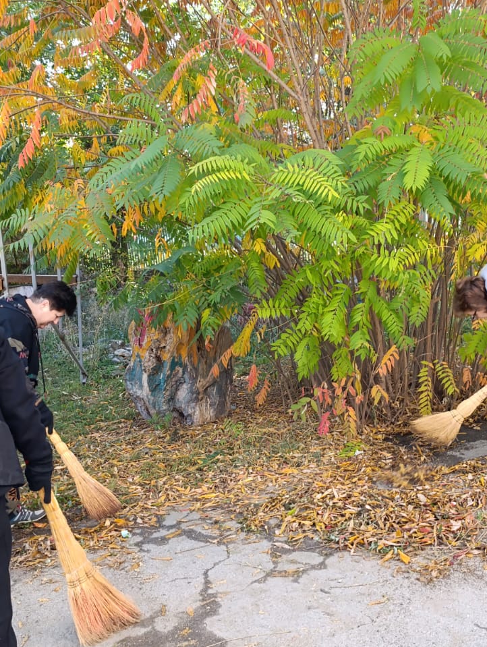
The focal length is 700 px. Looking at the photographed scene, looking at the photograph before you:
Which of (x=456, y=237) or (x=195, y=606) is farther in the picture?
(x=456, y=237)

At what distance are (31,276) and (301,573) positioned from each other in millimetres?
6688

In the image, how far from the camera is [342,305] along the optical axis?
199 inches

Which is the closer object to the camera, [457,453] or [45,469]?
[45,469]

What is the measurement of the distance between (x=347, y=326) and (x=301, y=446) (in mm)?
1050

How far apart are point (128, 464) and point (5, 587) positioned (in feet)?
9.87

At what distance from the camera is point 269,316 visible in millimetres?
5423

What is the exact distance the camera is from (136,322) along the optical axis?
6862 millimetres

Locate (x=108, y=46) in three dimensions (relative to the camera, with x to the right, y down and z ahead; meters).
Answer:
(-0.90, -1.84, 4.82)

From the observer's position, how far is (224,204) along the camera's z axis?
4.22 m

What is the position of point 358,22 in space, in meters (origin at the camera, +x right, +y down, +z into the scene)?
(0.90, -2.35, 5.57)

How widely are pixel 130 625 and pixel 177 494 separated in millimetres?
1763

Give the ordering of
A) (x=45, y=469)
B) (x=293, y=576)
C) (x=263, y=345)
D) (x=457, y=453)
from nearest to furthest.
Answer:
1. (x=45, y=469)
2. (x=293, y=576)
3. (x=457, y=453)
4. (x=263, y=345)

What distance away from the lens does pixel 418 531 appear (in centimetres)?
401

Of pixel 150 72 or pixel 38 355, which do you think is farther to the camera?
pixel 150 72

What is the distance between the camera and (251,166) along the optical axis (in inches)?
167

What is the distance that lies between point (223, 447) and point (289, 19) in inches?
138

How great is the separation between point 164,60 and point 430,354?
3.26m

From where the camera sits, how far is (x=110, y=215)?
4.53m

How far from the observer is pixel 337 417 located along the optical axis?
5.71 meters

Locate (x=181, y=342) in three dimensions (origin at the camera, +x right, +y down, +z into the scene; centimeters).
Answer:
(-56, 18, 642)

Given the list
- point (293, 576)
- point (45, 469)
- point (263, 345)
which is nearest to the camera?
point (45, 469)

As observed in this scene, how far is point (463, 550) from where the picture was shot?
149 inches
